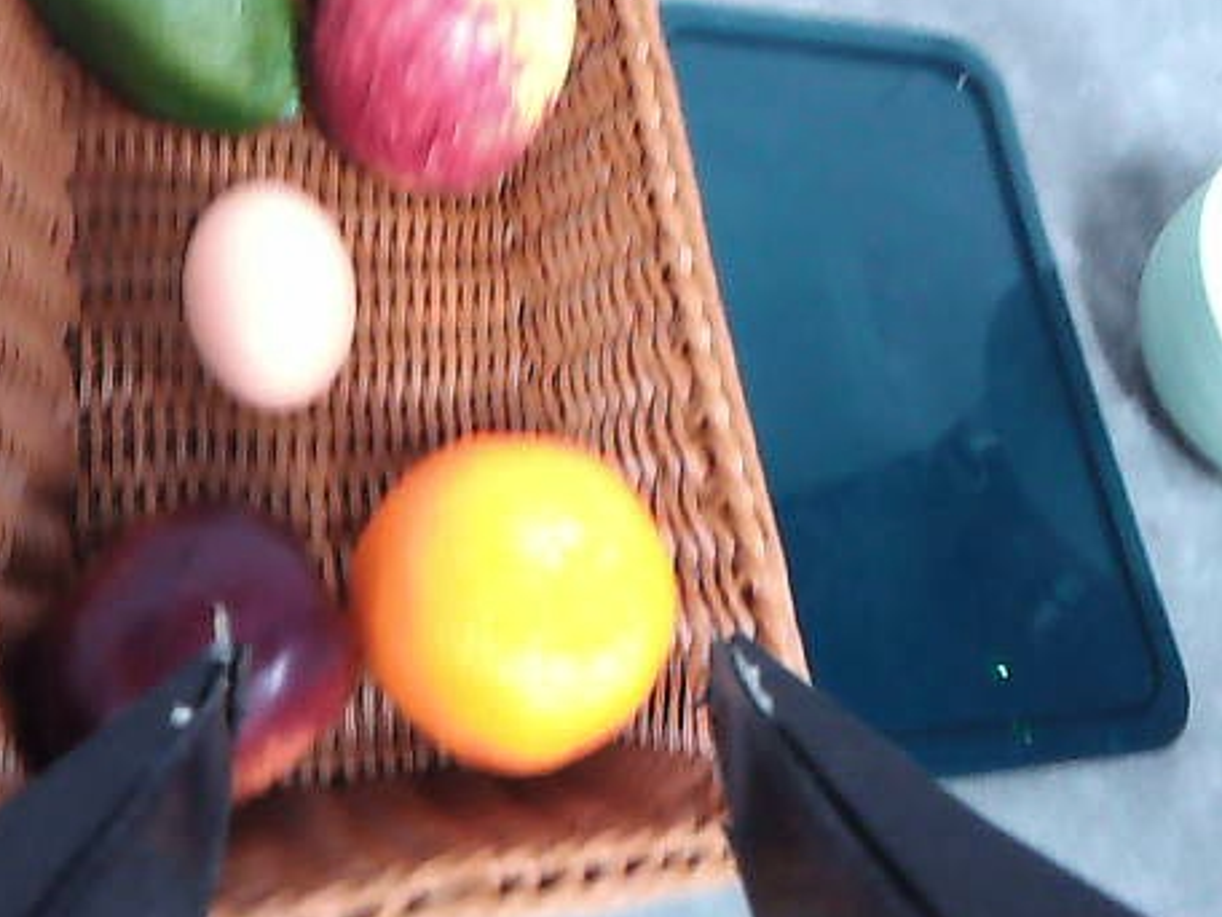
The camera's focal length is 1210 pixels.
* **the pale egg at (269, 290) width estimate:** 4 cm.
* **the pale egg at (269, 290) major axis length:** 6 cm.
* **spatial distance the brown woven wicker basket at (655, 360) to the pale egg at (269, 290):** 10 cm.
